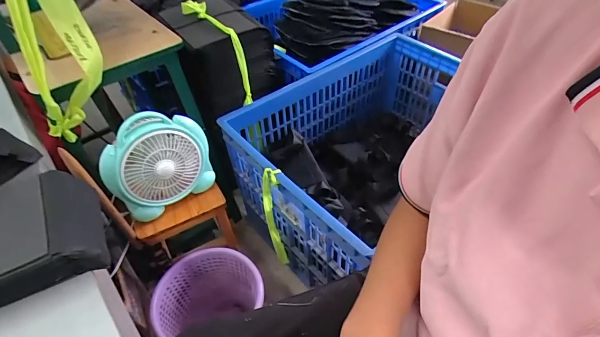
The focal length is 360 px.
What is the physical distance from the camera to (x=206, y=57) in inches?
40.29

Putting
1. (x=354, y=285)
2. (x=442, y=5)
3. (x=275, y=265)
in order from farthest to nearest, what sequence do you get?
(x=442, y=5) > (x=275, y=265) > (x=354, y=285)

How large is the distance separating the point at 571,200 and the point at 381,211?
3.157 feet

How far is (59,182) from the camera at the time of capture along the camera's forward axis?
518mm

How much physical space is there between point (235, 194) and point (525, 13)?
4.324 ft

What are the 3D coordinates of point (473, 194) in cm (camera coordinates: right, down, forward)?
(12.0, 1.8, 24.9)

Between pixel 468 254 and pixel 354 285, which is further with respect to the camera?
pixel 354 285

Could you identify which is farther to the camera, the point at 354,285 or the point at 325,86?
the point at 325,86

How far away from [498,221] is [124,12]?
1.059m

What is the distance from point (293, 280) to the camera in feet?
3.948

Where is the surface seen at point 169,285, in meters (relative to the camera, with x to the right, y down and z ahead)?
(-0.346, 0.312, 0.953)

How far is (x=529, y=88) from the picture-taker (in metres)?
0.211

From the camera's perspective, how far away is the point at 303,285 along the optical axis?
120.0cm

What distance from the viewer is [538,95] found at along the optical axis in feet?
0.676

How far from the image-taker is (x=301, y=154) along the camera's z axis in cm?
121.3

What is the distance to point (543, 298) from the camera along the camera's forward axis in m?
0.214

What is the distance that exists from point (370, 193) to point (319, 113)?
0.345 m

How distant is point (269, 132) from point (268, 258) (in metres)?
0.429

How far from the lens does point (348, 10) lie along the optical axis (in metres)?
1.319

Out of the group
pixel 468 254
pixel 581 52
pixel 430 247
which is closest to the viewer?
pixel 581 52

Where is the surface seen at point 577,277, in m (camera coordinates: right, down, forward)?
(0.152, 0.060, 0.196)

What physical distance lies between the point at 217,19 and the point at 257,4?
1.658 ft

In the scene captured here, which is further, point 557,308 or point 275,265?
point 275,265
